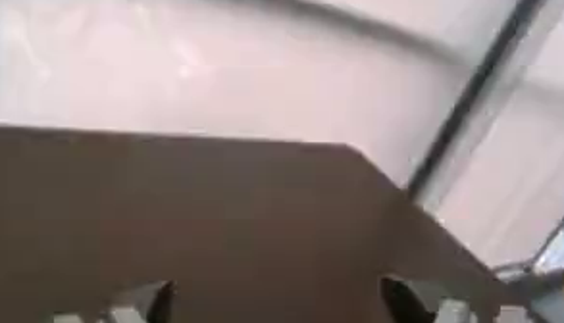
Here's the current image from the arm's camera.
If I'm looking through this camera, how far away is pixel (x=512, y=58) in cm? 129.2
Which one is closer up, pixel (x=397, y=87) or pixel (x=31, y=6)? pixel (x=31, y=6)
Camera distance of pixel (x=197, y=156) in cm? 69.4
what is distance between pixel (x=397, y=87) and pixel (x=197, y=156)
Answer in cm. 62.1
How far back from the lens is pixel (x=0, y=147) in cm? 55.3
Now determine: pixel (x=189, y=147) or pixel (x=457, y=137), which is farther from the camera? pixel (x=457, y=137)
